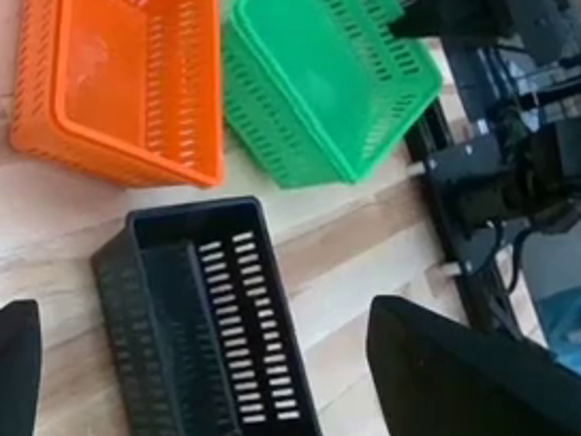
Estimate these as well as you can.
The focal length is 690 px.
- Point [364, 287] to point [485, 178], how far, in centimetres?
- Around 21.2 cm.
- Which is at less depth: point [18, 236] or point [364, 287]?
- Point [18, 236] is the nearer one.
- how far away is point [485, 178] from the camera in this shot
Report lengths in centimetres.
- Roughly 75.6 cm.
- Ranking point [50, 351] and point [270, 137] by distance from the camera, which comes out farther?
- Point [270, 137], I'd say.
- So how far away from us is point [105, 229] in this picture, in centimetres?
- Its depth is about 39.6 cm.
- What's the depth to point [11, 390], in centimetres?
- Somewhere near 8.3 cm.
